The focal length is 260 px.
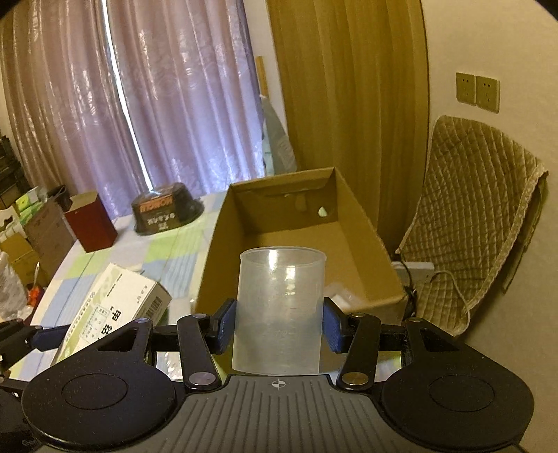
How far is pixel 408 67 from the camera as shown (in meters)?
0.605

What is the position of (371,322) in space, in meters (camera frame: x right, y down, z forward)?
(0.034, 0.029, 0.087)

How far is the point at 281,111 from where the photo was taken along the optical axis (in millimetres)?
713

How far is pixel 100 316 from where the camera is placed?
6.46 inches

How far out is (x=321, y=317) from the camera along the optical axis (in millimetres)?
118

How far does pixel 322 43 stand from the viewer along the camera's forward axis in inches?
21.78

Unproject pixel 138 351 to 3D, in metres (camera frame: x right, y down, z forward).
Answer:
(-0.041, 0.032, 0.064)

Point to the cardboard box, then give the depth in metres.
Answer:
[223,243], 0.391 metres

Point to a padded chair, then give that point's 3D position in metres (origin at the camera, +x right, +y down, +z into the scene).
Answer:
(478,223), at (0.513, -0.048, 0.526)

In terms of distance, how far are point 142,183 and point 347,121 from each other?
4.400 ft

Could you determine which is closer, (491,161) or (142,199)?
(491,161)

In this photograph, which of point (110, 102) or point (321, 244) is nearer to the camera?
point (321, 244)

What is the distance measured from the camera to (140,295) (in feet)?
0.560

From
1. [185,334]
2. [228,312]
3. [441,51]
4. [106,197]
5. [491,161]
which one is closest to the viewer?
[185,334]

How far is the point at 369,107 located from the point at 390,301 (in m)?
0.675

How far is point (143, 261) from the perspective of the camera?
1.811 feet

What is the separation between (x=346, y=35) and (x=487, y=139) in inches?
18.31

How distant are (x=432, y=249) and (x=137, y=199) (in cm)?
90.4

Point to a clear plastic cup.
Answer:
(279, 313)

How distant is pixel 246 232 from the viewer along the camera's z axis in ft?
1.834
